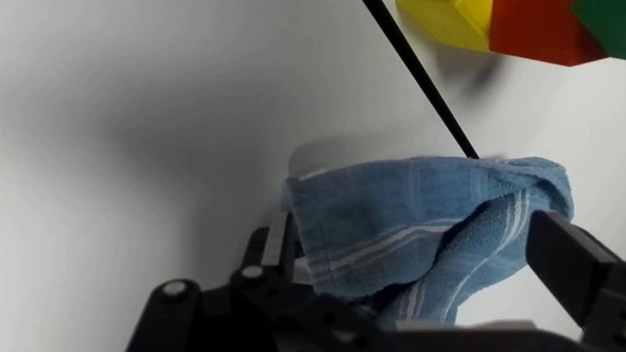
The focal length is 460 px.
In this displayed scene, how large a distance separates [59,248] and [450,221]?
232mm

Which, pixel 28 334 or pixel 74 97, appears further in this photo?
pixel 28 334

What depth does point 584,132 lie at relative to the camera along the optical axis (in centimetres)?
41.4

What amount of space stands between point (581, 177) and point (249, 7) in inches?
14.82

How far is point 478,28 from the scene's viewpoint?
9.23 inches

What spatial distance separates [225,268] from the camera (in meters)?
0.286

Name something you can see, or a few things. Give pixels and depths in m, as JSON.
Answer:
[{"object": "cloth", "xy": [379, 216], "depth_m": 0.281}, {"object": "black linkage", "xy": [323, 324], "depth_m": 0.091}]

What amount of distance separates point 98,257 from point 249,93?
0.118 m

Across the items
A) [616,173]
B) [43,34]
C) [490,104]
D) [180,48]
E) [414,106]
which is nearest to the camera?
[43,34]

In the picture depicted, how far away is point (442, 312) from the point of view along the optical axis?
30.3 centimetres

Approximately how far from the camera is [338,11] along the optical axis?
252mm

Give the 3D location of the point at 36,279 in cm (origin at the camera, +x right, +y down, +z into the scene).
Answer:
(-14.0, 5.2, 23.8)

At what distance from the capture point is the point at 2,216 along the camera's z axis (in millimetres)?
220

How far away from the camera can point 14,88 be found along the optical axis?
202 mm

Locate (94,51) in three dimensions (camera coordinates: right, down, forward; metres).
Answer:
(-0.098, -0.056, 0.210)

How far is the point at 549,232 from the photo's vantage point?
0.148 m

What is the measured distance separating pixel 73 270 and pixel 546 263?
0.736ft

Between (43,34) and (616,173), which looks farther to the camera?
(616,173)
